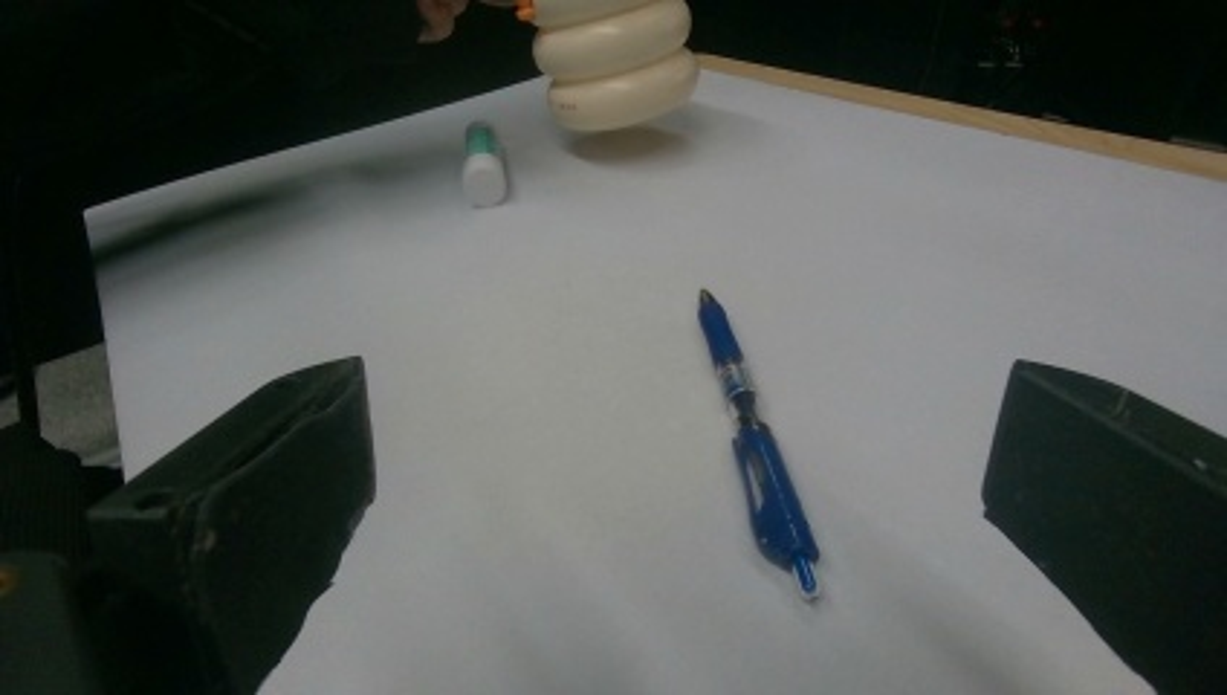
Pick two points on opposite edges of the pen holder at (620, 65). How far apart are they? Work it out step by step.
Actual size ≈ 9.9 cm
Edges: (539, 65), (695, 65)
Size in pixels = 695 - 539 = 156 px
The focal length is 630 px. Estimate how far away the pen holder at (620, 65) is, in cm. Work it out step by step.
Distance from the camera = focal length × actual size / size in pixels = 630 × 9.9 / 156 = 40.0 cm
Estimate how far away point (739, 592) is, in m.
0.17
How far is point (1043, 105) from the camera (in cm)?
176.5
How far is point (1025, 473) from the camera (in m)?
0.08
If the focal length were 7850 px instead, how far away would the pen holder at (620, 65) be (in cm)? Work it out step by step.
Distance from the camera = focal length × actual size / size in pixels = 7850 × 9.9 / 156 = 498.2 cm
